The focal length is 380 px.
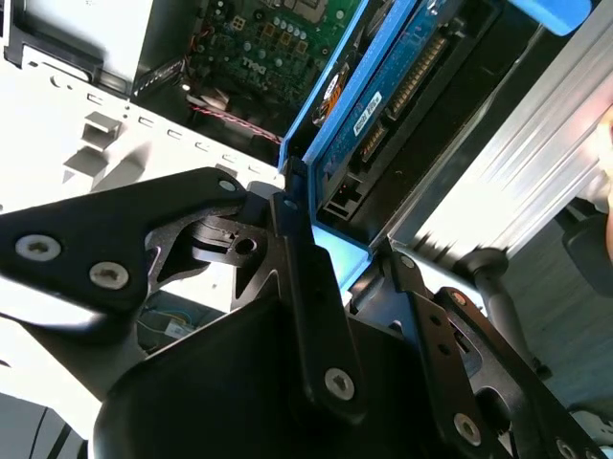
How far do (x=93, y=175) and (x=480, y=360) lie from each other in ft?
1.549

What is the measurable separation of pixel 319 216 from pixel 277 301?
0.194 ft

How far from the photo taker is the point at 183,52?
1.266 ft

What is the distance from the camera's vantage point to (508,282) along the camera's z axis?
1653 millimetres

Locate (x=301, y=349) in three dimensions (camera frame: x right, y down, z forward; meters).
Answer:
(-0.001, 0.022, 0.070)

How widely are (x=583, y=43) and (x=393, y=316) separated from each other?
465 millimetres

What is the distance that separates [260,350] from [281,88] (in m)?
0.386

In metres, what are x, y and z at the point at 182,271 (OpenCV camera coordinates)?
(-0.033, 0.012, 0.102)

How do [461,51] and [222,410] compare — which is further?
[461,51]

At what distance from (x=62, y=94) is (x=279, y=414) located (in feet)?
0.978

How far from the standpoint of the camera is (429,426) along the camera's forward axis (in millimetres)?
71

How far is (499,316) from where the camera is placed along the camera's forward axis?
51.4 cm

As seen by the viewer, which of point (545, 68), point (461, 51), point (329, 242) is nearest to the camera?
point (461, 51)

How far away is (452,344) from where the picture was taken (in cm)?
9.2

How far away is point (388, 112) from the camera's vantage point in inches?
4.94

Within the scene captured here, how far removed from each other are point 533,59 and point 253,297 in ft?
0.870

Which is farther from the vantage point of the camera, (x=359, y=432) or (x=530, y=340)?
(x=530, y=340)

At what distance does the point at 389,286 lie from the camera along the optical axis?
119 millimetres

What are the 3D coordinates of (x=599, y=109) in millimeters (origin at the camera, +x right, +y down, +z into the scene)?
(349, -141, 445)

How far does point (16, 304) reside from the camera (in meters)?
0.061

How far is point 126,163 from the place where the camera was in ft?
1.553

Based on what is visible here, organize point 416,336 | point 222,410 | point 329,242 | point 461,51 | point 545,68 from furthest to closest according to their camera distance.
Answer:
point 545,68, point 329,242, point 461,51, point 416,336, point 222,410

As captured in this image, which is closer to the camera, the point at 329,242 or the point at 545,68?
the point at 329,242
